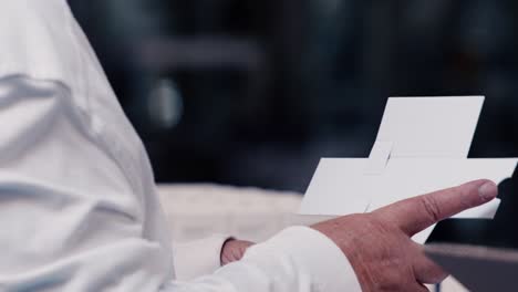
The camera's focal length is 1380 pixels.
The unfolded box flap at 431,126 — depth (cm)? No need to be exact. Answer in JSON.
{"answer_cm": 118}

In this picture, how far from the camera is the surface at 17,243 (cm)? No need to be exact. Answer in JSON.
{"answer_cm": 104}

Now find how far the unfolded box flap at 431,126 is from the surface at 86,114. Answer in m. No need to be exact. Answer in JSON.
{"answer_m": 0.30}

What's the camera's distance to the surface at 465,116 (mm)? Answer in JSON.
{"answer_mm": 1172}

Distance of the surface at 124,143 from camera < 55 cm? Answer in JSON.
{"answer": false}

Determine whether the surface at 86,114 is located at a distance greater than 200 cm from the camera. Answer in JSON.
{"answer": false}

